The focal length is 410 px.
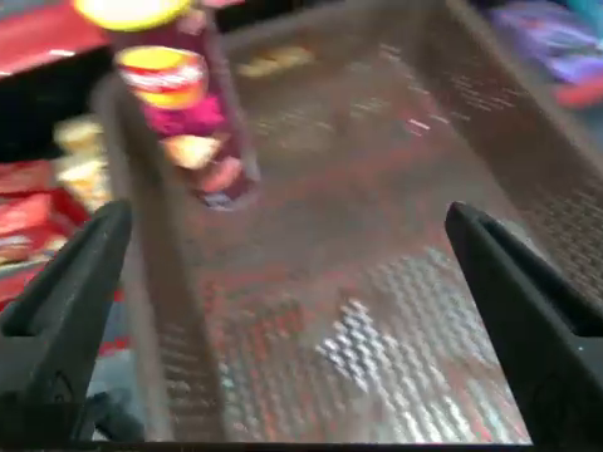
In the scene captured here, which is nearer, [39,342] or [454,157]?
[39,342]

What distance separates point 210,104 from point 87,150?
16.95 inches

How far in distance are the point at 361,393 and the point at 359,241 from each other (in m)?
0.141

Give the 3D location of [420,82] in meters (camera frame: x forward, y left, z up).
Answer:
(0.488, -0.135, 0.165)

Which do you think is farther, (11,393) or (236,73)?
(236,73)

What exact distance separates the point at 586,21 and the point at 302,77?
0.594m

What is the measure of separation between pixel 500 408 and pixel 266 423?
0.192 m

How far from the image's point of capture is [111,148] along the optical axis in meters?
0.346

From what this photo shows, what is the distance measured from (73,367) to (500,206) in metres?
0.422

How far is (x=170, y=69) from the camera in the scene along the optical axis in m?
0.260

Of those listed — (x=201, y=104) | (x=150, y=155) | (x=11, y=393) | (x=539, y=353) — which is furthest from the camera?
(x=150, y=155)

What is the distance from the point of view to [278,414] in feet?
1.180

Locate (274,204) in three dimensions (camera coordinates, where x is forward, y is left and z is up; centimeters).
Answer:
(43.5, 2.9, 2.3)

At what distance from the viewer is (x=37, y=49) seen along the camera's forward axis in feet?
1.154

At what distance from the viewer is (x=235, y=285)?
15.91 inches

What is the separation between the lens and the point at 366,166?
17.80 inches

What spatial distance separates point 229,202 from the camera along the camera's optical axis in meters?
0.421

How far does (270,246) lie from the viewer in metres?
0.419

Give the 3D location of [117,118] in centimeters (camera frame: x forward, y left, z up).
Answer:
(36.6, 16.9, 9.9)

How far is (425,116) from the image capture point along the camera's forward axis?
0.474 m

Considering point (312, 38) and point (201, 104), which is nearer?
point (201, 104)

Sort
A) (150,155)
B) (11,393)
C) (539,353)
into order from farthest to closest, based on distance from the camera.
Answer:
1. (150,155)
2. (539,353)
3. (11,393)

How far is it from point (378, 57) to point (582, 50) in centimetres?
47.3
